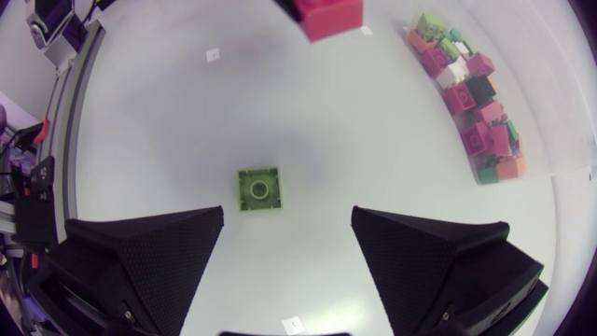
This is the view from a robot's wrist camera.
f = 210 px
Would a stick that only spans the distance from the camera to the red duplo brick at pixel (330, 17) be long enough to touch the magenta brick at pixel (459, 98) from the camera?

No

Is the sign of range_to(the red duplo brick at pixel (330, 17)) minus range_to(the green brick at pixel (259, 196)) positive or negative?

Negative

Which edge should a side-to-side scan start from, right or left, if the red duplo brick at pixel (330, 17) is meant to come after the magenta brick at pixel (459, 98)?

Right

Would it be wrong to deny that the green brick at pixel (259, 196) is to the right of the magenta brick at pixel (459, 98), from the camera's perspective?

No

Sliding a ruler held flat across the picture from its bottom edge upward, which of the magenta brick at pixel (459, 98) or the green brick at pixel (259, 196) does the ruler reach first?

The green brick

